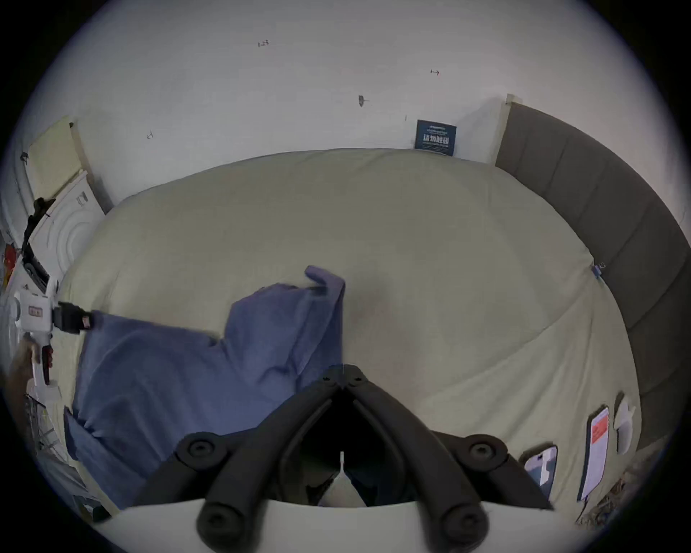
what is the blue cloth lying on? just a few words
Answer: a bed with a beige sheet
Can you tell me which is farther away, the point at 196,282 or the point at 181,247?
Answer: the point at 181,247
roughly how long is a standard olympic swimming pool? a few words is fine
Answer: 50 metres long
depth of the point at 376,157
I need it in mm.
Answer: ~578 millimeters
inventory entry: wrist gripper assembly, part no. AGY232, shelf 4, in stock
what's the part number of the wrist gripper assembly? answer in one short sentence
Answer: the part number is AGY232.
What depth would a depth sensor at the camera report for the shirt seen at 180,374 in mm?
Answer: ~177 millimeters
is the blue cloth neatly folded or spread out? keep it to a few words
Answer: spread out and rumpled
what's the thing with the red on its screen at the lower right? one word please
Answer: phone
